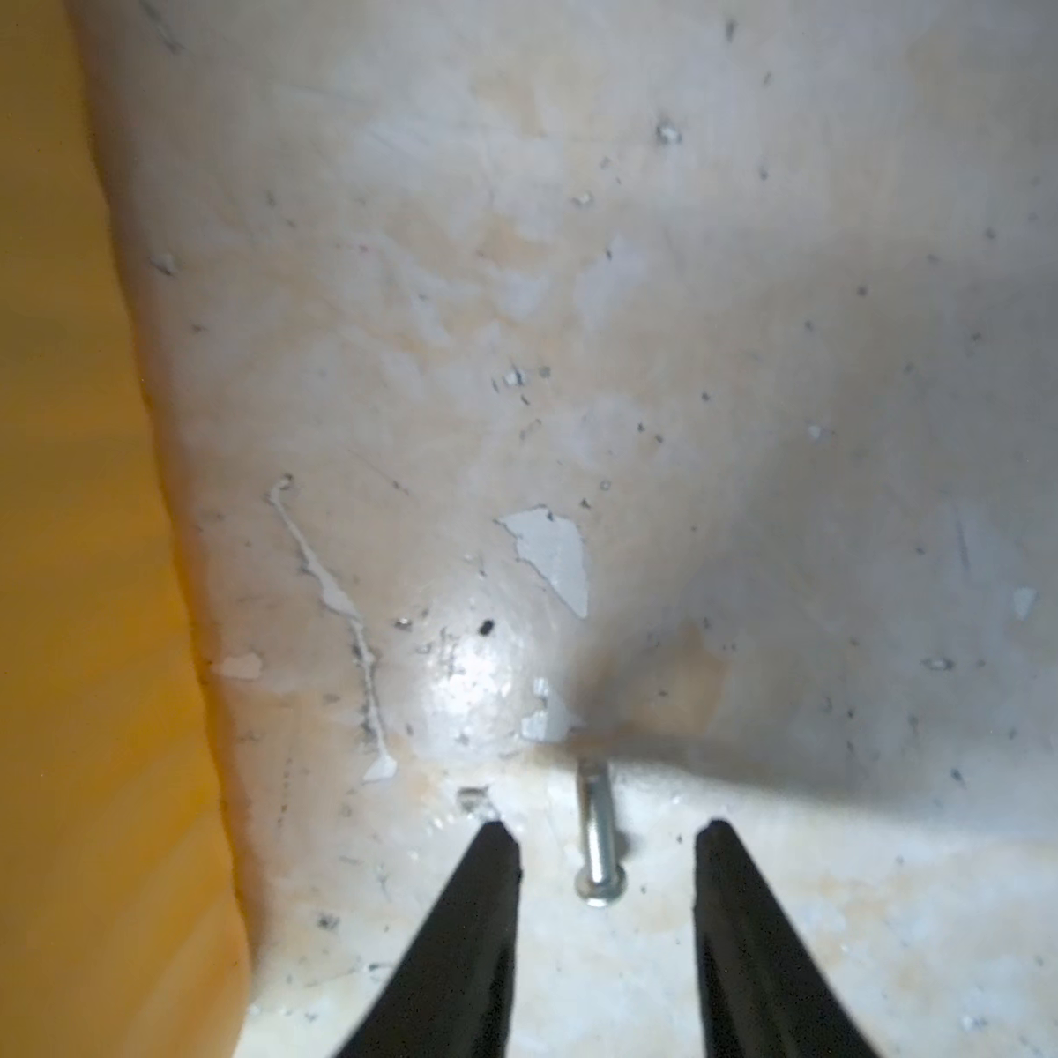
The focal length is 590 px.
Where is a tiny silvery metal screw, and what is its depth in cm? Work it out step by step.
Pixel: (600, 883)
Edges: (600, 761), (600, 906)
Apparent size = 906 - 761 = 145 px
True size ≈ 2.8 cm
Distance from the camera = focal length × true size / apparent size = 590 × 2.8 / 145 = 11.4 cm
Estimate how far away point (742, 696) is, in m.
0.104
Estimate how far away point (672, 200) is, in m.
0.087
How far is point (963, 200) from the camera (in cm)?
8.4
